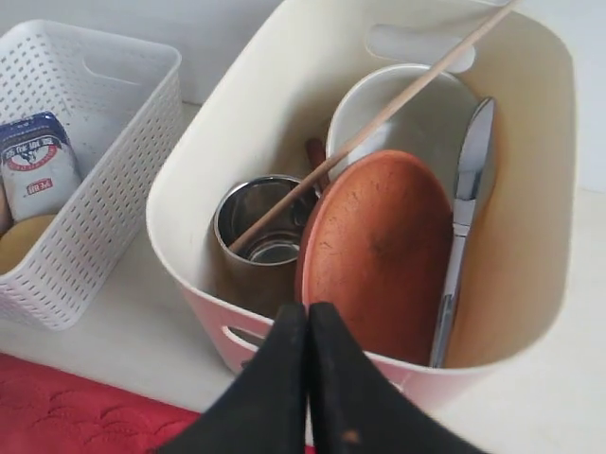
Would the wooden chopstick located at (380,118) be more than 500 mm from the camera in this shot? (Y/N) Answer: N.
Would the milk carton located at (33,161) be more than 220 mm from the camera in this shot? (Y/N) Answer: Y.
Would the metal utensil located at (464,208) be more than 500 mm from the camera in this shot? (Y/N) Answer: N.
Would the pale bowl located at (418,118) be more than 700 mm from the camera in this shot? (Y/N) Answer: N.
